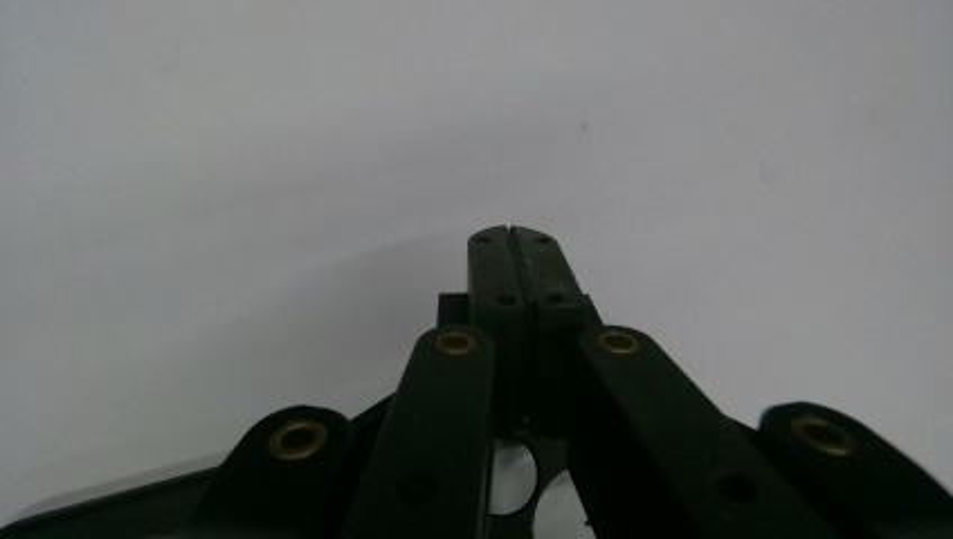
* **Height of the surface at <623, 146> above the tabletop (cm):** 0.0
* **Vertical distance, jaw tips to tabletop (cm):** 3.1
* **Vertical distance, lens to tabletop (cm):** 13.5
